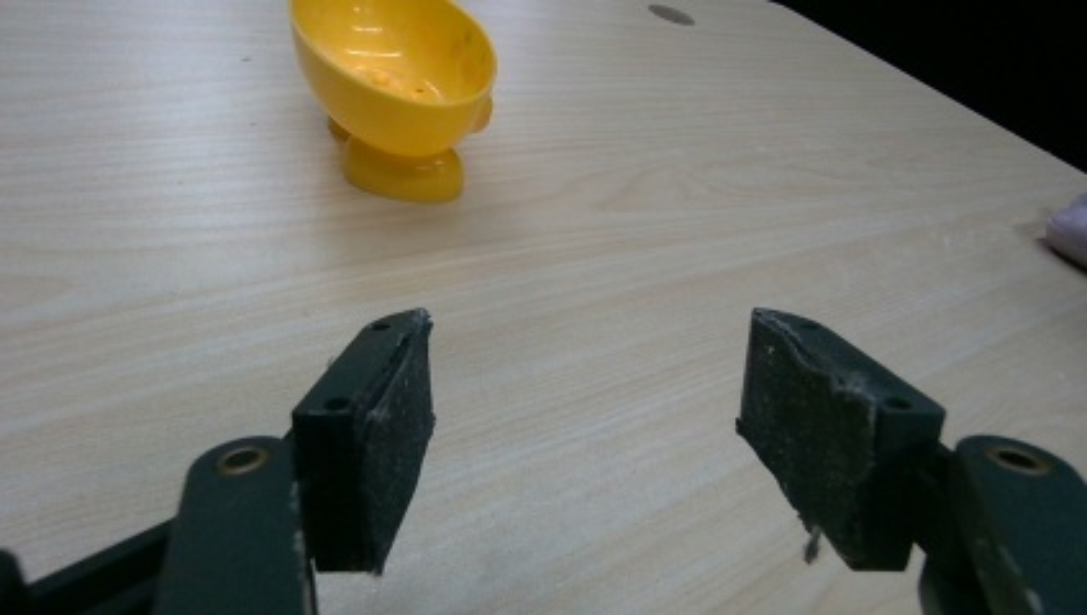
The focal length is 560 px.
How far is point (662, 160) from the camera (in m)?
0.326
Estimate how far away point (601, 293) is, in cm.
22.4
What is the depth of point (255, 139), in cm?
23.8
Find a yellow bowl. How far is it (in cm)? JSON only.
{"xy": [398, 62], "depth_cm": 25.9}
